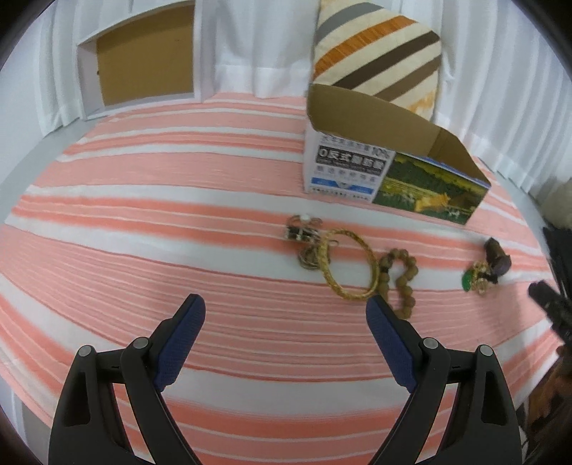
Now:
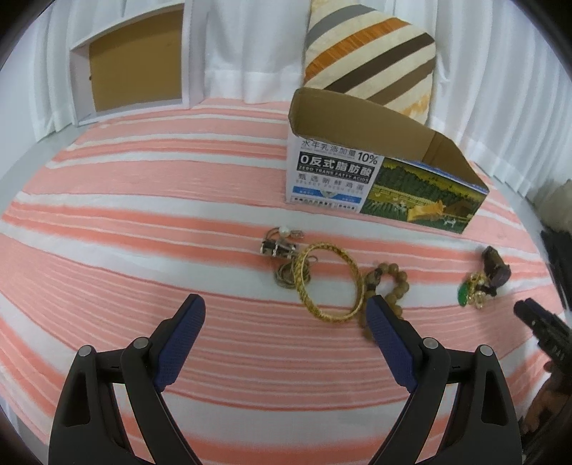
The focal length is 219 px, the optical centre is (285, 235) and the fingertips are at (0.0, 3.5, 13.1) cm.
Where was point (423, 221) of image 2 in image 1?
[430, 212]
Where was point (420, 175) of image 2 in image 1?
[427, 169]
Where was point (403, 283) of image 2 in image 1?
[412, 267]
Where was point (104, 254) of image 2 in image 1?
[130, 241]
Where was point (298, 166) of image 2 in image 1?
[317, 158]
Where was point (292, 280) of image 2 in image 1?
[315, 262]
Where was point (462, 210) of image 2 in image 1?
[466, 203]
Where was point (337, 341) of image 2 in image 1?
[357, 316]
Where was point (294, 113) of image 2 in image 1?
[311, 109]
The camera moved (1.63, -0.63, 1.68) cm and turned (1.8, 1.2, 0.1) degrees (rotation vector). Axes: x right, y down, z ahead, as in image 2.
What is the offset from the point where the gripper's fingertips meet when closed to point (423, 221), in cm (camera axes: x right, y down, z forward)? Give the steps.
Match in image 1: (430, 212)
Lens distortion: too large to triangulate
Depth by eye: about 24.1 cm
Right of the camera: about 17.8 cm
Down from the camera: about -1.7 cm
Offset = (right, down, depth) - fingertips = (17.8, -1.7, 24.1) - (0.0, 3.5, 13.1) = (17.8, -5.2, 11.0) cm
Is that point where the fingertips would close? no
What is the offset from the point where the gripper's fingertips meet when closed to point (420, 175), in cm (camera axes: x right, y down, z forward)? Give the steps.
Match in image 1: (427, 169)
Lens distortion: too large to triangulate
Depth by eye: about 19.2 cm
Right of the camera: about 14.2 cm
Down from the camera: about -6.2 cm
Offset = (right, down, depth) - fingertips = (14.2, -6.2, 19.2) - (0.0, 3.5, 13.1) = (14.2, -9.7, 6.1) cm
Is that point where the fingertips would close? no
